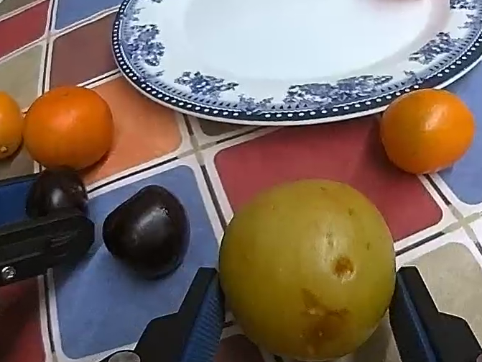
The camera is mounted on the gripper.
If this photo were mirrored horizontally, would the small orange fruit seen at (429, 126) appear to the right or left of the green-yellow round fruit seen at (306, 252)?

left

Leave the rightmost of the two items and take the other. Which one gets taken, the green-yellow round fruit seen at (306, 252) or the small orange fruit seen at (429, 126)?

the green-yellow round fruit

